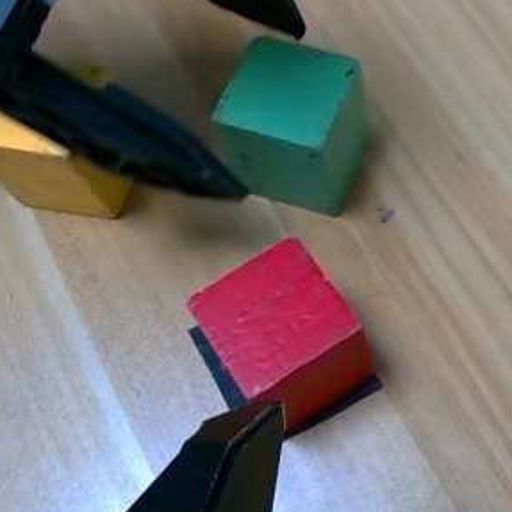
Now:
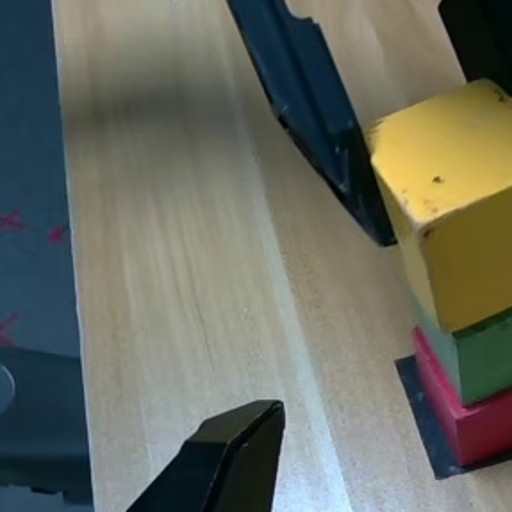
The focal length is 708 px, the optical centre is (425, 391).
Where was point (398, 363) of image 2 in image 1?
[192, 332]
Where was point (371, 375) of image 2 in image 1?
[165, 351]
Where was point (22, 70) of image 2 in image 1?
out of view
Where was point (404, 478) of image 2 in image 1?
hidden
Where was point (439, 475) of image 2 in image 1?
hidden
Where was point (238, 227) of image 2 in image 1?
out of view
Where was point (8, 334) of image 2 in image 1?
out of view
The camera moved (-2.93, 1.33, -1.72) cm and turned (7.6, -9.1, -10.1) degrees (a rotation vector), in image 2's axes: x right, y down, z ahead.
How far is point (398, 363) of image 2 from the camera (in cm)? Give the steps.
Same point in image 1: (192, 332)
Lens distortion: small
Without the rotation = (192, 332) rotated by (-7.6, 9.1, 10.1) degrees = (317, 398)
Parallax in x = 317 - 398 = -81 px
Pixels from centre = 317 - 425 = -108 px
Depth = (focal length · move right - pixels from centre · move ahead) / parallax = (708 · (-2.93) - (-108) · (-1.72)) / (-81) = (-2074.44 - 185.76) / (-81) = -2260.2 / (-81) = 27.9 cm
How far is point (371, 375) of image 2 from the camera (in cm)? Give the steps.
Same point in image 1: (165, 351)
Lens distortion: small
Without the rotation = (165, 351) rotated by (-7.6, 9.1, 10.1) degrees = (289, 411)
Parallax in x = 289 - 371 = -82 px
Pixels from centre = 289 - 425 = -136 px
Depth = (focal length · move right - pixels from centre · move ahead) / parallax = (708 · (-2.93) - (-136) · (-1.72)) / (-82) = (-2074.44 - 233.92) / (-82) = -2308.36 / (-82) = 28.2 cm
